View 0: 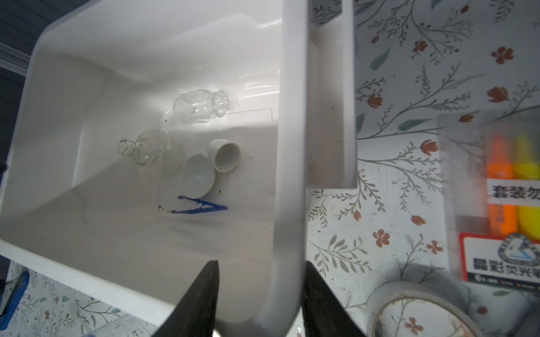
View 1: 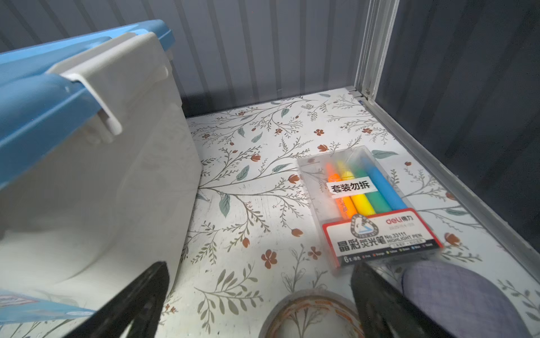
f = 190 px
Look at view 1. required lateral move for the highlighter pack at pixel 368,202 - Right.
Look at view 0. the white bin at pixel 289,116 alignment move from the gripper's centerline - Right: 1.5 cm / up: 6.7 cm.
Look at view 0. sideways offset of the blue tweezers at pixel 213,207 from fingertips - Left: 7.0 cm.
